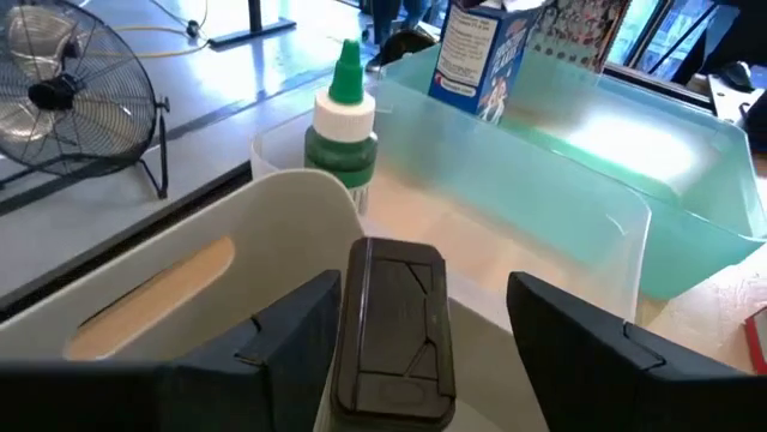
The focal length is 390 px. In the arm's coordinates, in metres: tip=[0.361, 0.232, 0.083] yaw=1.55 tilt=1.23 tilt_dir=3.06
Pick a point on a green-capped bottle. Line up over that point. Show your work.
Green-capped bottle: pixel (342, 126)
Where the gripper would land: (418, 301)
Offset right in the picture ≈ -0.031 m
Offset up in the picture ≈ 0.080 m
Picture right, in the arm's axes = (cos(yaw), sin(yaw)) = (cos(1.55), sin(1.55)) = (0.021, 1.000)
Picture up, in the arm's axes = (-sin(yaw), cos(yaw)) = (-1.000, 0.021)
Move = offset right * picture right + offset up * picture up = -0.031 * (0.021, 1.000) + 0.080 * (-1.000, 0.021) = (-0.081, -0.029) m
New position = tip + move = (0.361, 0.232) + (-0.081, -0.029) = (0.280, 0.203) m
Length of the move = sqrt((-0.081)^2 + (-0.029)^2) = 0.086 m
Already lined up (within 0.02 m)? 0.086 >= 0.02, so no
